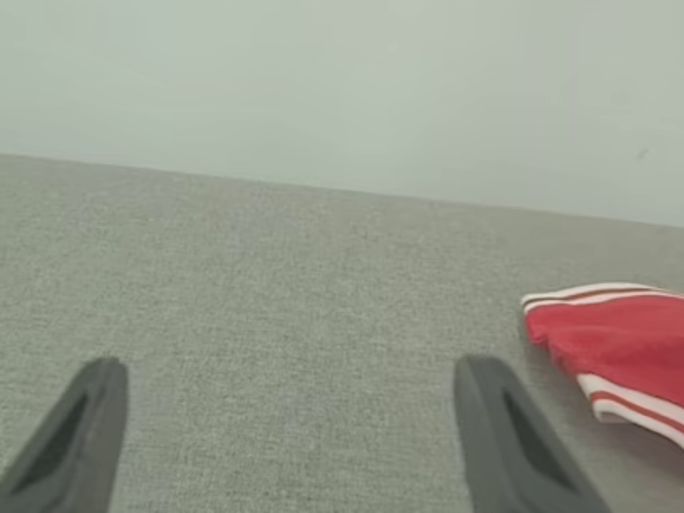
Query: How far into the scene is the spot at pixel (139,42), counting from the camera?
A. 292.4 centimeters
B. 61.1 centimeters
C. 133.7 centimeters
Result: B
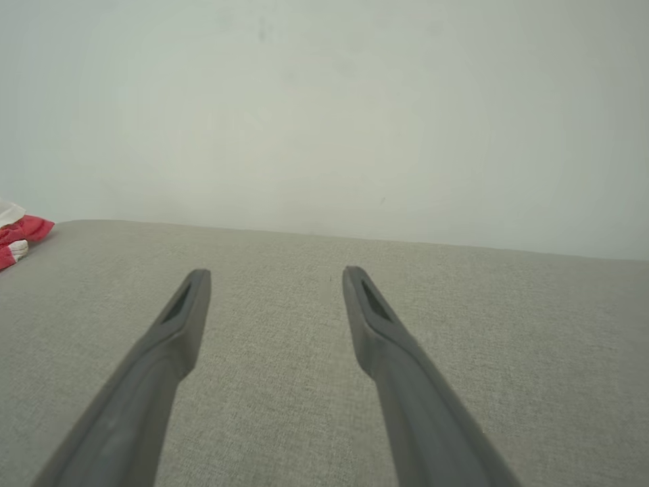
Query: How far into the scene is the spot at pixel (441,333), counting from the camera?
A. 24.7 centimeters
B. 11.3 centimeters
C. 54.2 centimeters
D. 5.1 centimeters
Result: A
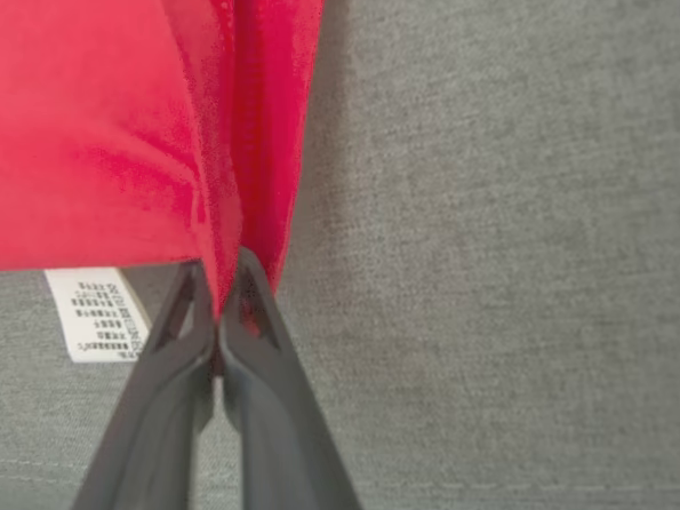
Query: How far into the scene is the spot at pixel (662,279), counting from the camera?
A. 11.4 centimeters
B. 20.0 centimeters
Result: A
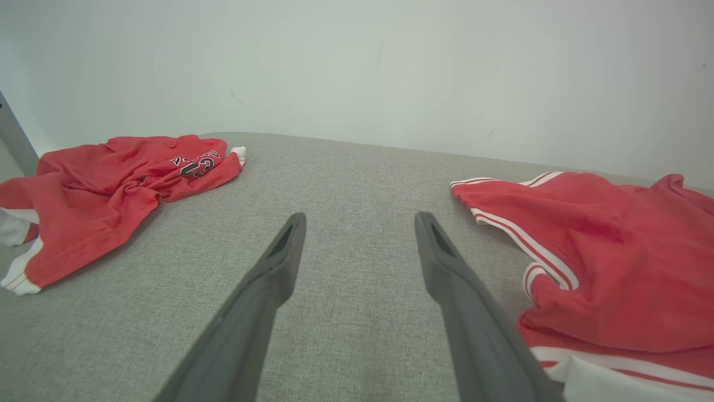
Query: How far into the scene is the spot at pixel (266,116), counting from the camera?
A. 62.0 centimeters
B. 30.2 centimeters
Result: A
